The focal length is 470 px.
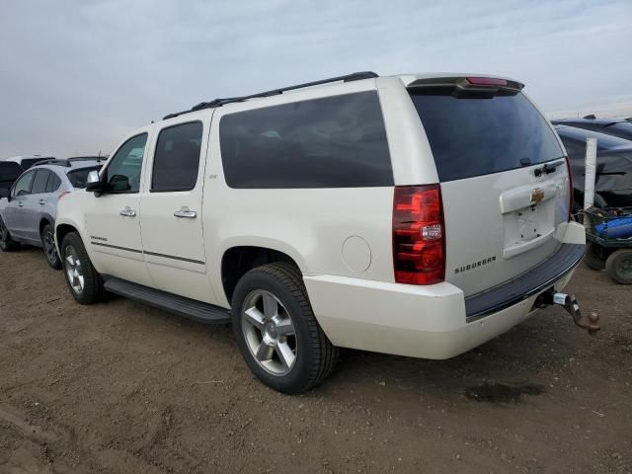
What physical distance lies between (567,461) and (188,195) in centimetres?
289

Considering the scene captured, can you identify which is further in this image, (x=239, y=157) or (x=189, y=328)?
(x=189, y=328)

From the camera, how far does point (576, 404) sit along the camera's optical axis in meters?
2.87

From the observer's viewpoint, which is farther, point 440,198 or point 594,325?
point 594,325

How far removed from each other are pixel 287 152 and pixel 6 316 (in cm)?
422

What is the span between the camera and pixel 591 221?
5.24 meters

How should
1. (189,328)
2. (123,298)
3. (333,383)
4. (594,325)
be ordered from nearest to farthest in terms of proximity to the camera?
(594,325) → (333,383) → (189,328) → (123,298)

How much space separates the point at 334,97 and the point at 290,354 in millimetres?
1632

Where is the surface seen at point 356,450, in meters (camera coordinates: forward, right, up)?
(2.59, 0.22, -1.17)

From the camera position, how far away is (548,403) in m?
2.89

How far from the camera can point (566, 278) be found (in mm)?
3100

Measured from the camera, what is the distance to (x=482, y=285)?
260 cm

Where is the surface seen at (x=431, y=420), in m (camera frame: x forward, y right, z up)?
(2.82, 0.69, -1.09)

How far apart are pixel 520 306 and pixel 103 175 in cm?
388

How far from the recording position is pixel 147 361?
3850mm

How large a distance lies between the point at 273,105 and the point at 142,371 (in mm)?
2264

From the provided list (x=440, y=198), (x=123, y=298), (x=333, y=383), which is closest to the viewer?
(x=440, y=198)

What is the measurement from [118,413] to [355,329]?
1709 millimetres

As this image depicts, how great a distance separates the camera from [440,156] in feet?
7.99

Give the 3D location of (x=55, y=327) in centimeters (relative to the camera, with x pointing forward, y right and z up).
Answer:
(476, -262, -91)

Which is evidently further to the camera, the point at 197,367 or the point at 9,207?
the point at 9,207

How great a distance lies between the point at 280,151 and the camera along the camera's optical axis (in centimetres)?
298

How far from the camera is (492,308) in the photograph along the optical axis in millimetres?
2479
